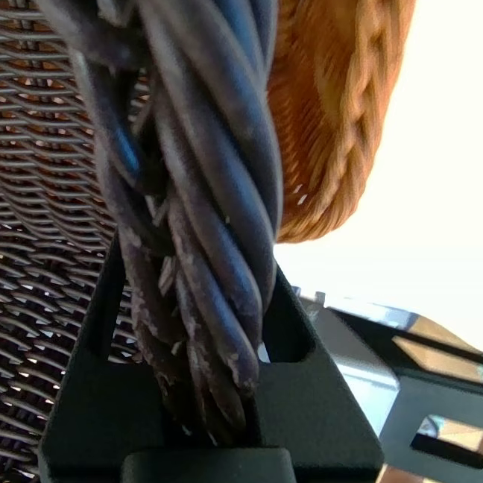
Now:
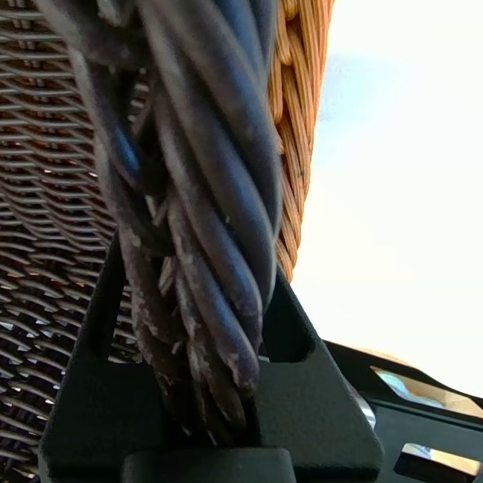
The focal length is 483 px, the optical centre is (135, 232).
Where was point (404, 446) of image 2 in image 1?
[422, 423]
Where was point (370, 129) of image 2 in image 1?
[422, 69]
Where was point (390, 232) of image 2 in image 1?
[433, 183]
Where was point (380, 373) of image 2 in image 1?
[403, 344]
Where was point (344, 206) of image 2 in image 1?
[387, 154]
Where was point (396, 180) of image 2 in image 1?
[444, 125]
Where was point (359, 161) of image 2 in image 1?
[408, 104]
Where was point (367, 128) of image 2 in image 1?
[420, 68]
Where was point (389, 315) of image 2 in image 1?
[422, 274]
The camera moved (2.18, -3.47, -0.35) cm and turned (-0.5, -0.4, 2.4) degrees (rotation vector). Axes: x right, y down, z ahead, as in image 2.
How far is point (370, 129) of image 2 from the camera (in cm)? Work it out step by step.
Same point in image 1: (422, 69)
Lens distortion: small
Without the rotation = (422, 69) rotated by (0.5, 0.4, -2.4) degrees = (420, 52)
Disparity in y = 52 - 129 = -77 px
Pixels from centre = 52 - 232 = -180 px
Depth = (focal length * move down - pixels from centre * move ahead) / disparity = (483 * (-3.47) - (-180) * (-0.35)) / (-77) = (-1676.01 - 63) / (-77) = -1739.01 / (-77) = 22.6 cm
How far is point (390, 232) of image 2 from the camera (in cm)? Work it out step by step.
Same point in image 1: (433, 183)
Lens distortion: small
Without the rotation = (433, 183) rotated by (0.5, 0.4, -2.4) degrees = (436, 166)
Disparity in y = 166 - 232 = -66 px
Pixels from centre = 166 - 232 = -66 px
Depth = (focal length * move down - pixels from centre * move ahead) / disparity = (483 * (-3.47) - (-66) * (-0.35)) / (-66) = (-1676.01 - 23.1) / (-66) = -1699.11 / (-66) = 25.7 cm
